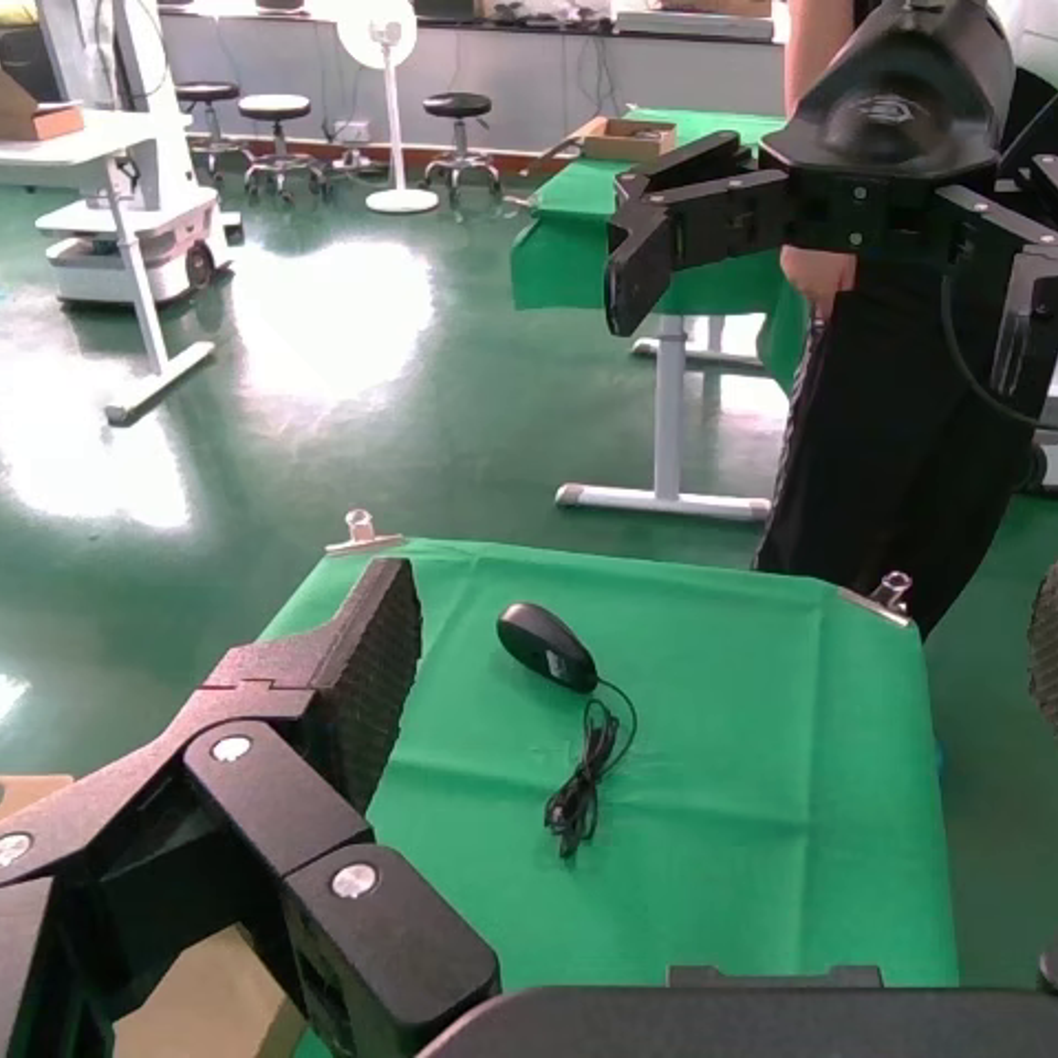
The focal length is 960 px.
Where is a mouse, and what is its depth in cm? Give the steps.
Pixel: (538, 640)
Edge pixels: (502, 612), (598, 684)
Apparent span = √((598 − 502)² + (684 − 612)²) = 120 px
Physical span ≈ 10.0 cm
Distance from the camera = focal length × physical span / apparent span = 960 × 10.0 / 120 = 80.0 cm
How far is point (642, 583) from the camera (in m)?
0.920
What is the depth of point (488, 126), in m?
4.725
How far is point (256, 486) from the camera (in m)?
2.372
